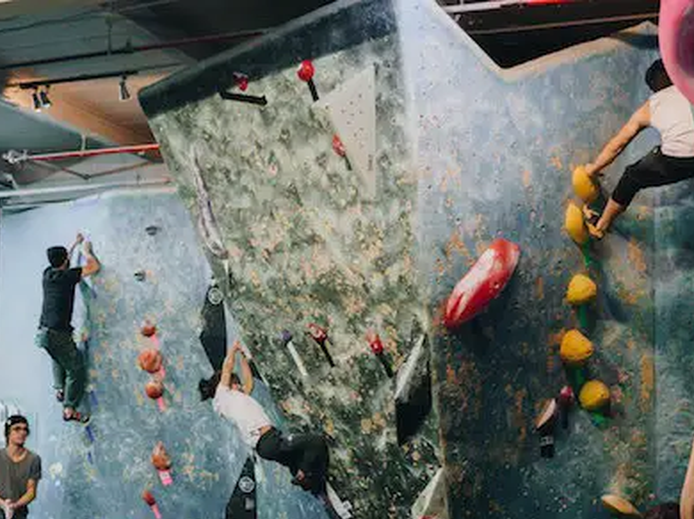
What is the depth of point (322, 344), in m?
5.44
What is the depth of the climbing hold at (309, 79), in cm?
478.1
